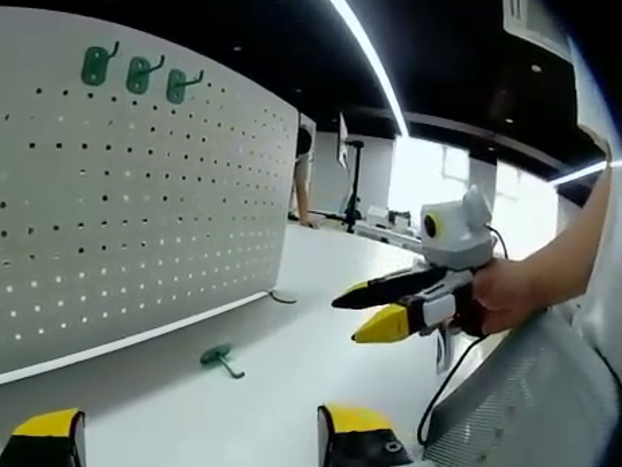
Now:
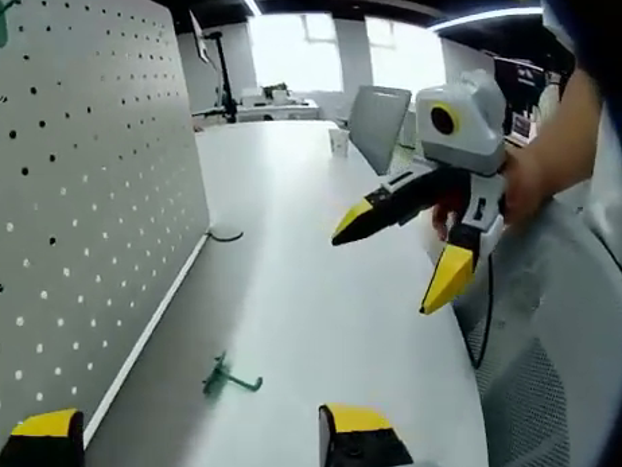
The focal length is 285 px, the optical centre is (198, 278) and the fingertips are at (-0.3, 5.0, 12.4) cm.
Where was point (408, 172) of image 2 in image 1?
[408, 270]
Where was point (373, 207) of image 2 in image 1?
[368, 286]
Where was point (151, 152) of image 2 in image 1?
[247, 209]
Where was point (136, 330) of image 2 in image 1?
[170, 318]
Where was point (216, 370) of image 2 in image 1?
[217, 354]
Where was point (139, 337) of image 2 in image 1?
[171, 322]
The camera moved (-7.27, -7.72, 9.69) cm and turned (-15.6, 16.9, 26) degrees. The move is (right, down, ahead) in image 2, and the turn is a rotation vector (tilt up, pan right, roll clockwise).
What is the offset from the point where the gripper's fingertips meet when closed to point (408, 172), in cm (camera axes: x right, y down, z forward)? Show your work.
In image 1: (408, 270)
Lens distortion: too large to triangulate
Depth ≈ 19.3 cm
Right of the camera ≈ 19.0 cm
Down from the camera ≈ -9.6 cm
Offset = (right, down, depth) - fingertips = (19.0, -9.6, 19.3) - (-0.3, 5.0, 12.4) = (19.3, -14.6, 6.9) cm
If I closed now, would that point be between the fingertips? no
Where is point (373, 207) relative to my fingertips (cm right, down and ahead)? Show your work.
In image 1: (368, 286)
Lens distortion: noticeable, but triangulation still works here
With the camera's turn undone = (368, 286) rotated by (15.6, -16.9, -26) degrees = (248, 159)
Disparity in x = 248 - 373 = -125 px
Pixels from centre = 248 - 198 = 50 px
Depth = (focal length × move right - pixels from centre × move ahead) / disparity = (285 × (-7.27) - 50 × 9.69) / (-125) = (-2071.95 - 484.5) / (-125) = -2556.45 / (-125) = 20.5 cm
Right of the camera ≈ 15.0 cm
Down from the camera ≈ -6.0 cm
Offset = (right, down, depth) - fingertips = (15.0, -6.0, 20.5) - (-0.3, 5.0, 12.4) = (15.3, -11.0, 8.1) cm
If I closed now, would that point be between the fingertips? no
